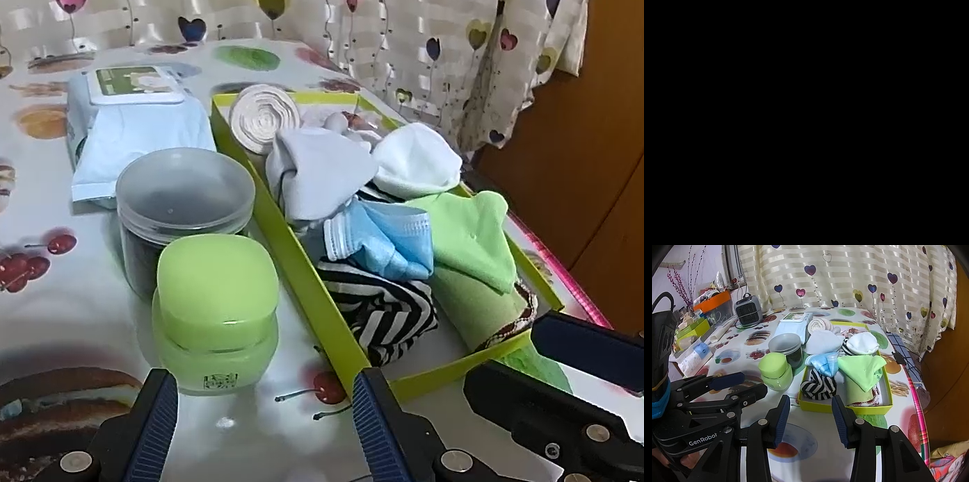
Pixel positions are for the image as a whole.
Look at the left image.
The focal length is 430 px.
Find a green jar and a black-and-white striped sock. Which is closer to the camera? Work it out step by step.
Green jar: at (215, 310), depth ≈ 15.6 cm
Black-and-white striped sock: at (379, 310), depth ≈ 18.8 cm
Depths: 15.6 < 18.8
Closer: green jar
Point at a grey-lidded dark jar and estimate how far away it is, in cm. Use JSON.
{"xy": [184, 206], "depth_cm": 19.8}
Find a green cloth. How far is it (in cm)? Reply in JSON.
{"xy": [469, 241], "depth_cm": 23.5}
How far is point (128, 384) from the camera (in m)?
0.192
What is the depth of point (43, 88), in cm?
40.8
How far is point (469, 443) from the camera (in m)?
0.190
